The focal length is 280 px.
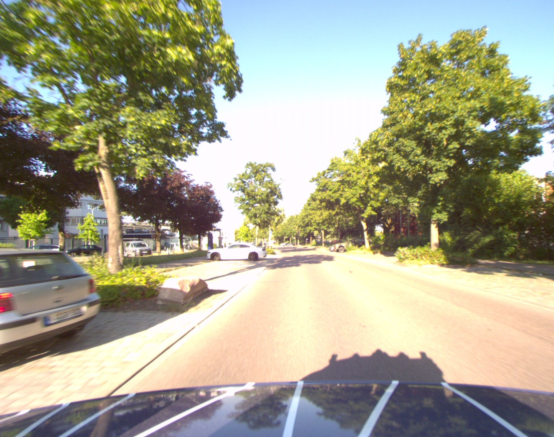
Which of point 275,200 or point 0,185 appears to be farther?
point 275,200

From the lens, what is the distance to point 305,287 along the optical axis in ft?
31.5

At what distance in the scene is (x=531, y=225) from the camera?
53.9ft

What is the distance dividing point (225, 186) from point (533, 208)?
2894cm

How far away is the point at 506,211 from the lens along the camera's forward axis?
662 inches

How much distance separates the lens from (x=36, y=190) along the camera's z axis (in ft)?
63.0

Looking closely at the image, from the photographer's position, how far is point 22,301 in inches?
138

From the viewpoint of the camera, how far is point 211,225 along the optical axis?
45.5 metres

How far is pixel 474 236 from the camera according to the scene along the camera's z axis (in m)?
18.8

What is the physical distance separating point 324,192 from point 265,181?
9191mm

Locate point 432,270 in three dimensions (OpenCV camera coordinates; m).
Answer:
(8.45, 2.79, 14.25)

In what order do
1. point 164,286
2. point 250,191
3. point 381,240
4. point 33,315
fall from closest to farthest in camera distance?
point 33,315 < point 164,286 < point 250,191 < point 381,240

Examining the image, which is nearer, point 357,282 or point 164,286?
point 164,286

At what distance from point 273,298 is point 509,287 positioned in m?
7.92

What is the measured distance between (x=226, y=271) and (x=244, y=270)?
1.07 m

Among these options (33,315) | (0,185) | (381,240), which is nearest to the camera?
(33,315)

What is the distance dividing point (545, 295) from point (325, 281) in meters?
6.97

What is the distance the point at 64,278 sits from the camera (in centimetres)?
436

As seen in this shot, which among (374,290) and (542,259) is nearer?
(374,290)

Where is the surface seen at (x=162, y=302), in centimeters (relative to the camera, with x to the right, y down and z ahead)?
(-267, 199, 673)

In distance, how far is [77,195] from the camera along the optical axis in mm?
20942

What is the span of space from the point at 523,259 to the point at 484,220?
350cm

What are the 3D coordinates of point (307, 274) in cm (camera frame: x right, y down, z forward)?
(158, 281, 1381)
